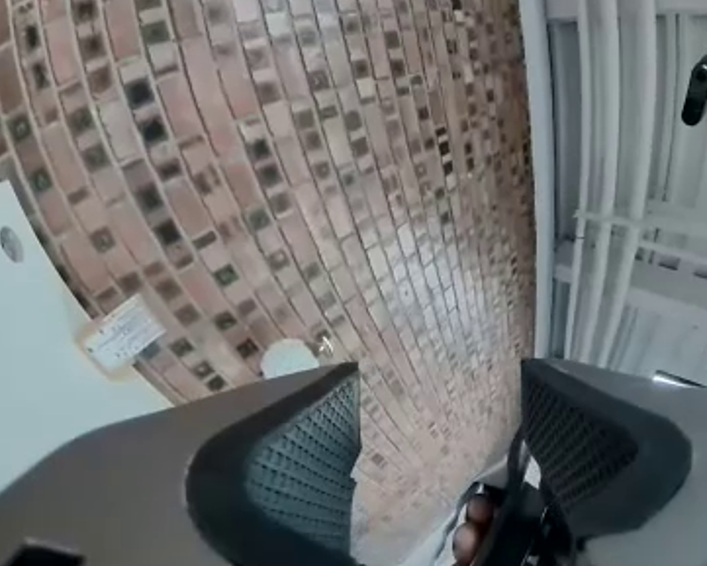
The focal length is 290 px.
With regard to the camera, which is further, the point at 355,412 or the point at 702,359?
the point at 702,359

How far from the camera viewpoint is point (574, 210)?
1608mm

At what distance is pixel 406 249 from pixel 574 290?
1332mm

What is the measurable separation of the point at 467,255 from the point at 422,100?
24.47 inches

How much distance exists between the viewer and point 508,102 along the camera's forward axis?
0.896 m

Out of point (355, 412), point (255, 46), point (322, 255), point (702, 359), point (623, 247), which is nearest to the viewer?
point (355, 412)

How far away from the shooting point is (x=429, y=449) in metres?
1.558

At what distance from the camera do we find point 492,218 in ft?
3.630

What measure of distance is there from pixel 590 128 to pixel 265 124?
1.298m

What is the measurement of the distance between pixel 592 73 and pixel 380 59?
0.961 m

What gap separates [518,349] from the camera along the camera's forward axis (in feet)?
5.901

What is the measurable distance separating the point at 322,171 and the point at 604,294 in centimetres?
177.7

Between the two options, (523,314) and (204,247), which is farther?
(523,314)

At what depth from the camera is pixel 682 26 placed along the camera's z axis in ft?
1.471

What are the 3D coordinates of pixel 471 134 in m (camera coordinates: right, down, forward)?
(0.386, -0.508, 0.865)

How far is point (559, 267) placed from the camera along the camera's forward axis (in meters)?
1.672

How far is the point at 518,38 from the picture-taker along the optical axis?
0.785 meters

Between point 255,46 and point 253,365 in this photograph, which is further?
point 253,365

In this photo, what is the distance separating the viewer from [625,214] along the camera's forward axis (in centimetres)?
100.6

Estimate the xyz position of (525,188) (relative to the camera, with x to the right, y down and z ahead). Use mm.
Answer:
(798, -427, 1170)

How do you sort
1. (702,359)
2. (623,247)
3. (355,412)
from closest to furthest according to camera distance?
(355,412)
(623,247)
(702,359)

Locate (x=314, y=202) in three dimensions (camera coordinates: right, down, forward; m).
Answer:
(-0.098, -0.187, 0.703)

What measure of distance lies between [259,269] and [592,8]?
59.25 inches
